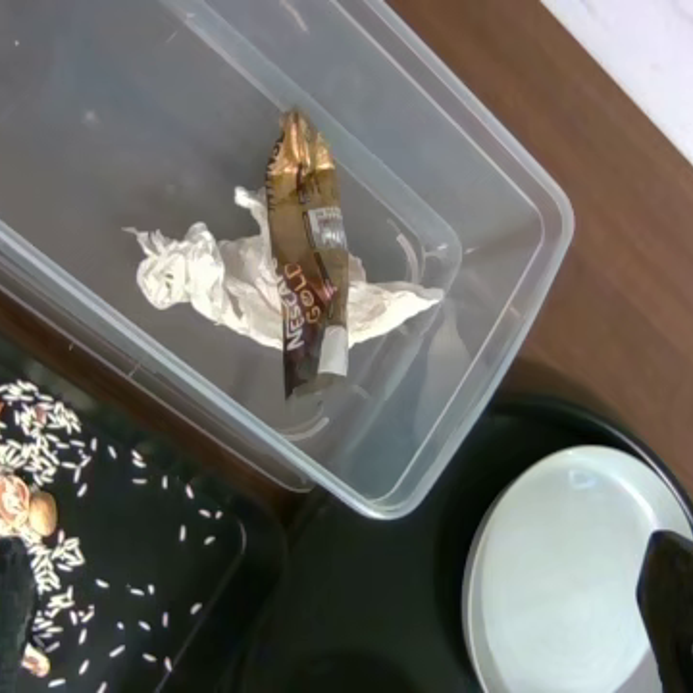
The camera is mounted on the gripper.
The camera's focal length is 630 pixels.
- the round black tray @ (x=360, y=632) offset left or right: right by 0.010 m
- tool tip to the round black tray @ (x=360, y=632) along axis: 0.168 m
